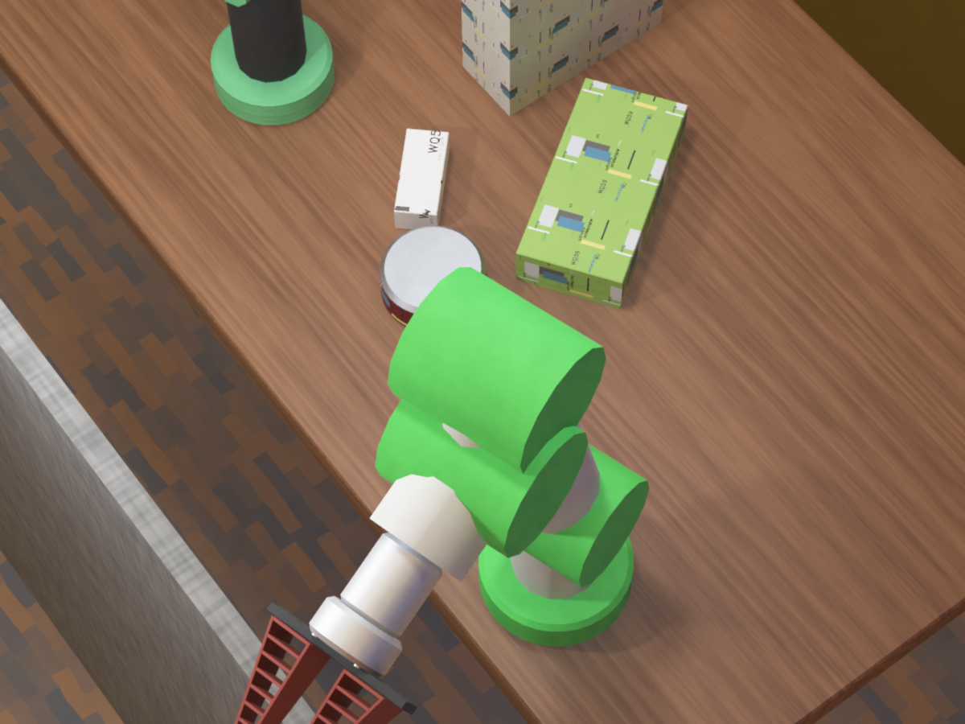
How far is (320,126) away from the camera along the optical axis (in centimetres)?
198.6

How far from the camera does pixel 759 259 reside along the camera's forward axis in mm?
1916

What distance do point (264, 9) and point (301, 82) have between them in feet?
0.324

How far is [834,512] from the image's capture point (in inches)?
70.89

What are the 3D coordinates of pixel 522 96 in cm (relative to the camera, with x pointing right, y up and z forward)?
(3.3, 22.2, 197.8)

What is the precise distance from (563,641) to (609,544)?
4.67 inches

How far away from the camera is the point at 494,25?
6.263 ft

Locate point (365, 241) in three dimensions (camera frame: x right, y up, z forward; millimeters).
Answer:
(-96, 98, 1928)

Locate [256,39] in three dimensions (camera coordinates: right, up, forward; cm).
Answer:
(-18.4, 26.2, 191.7)

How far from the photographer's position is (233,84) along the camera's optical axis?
1.965m

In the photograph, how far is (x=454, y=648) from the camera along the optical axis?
2.461m

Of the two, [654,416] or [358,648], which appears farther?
[654,416]

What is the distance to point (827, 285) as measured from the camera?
1903 millimetres

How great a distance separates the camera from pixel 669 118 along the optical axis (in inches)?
76.26

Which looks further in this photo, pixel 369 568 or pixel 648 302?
pixel 648 302

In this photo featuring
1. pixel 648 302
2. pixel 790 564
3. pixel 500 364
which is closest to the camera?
pixel 500 364

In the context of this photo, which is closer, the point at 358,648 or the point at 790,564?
the point at 358,648

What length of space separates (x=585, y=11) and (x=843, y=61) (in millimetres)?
238

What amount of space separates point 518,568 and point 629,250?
0.978 ft

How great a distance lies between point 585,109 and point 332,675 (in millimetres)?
773

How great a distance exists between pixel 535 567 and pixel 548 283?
294mm

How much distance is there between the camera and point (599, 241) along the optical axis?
1878mm

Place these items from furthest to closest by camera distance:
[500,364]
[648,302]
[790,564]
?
[648,302]
[790,564]
[500,364]
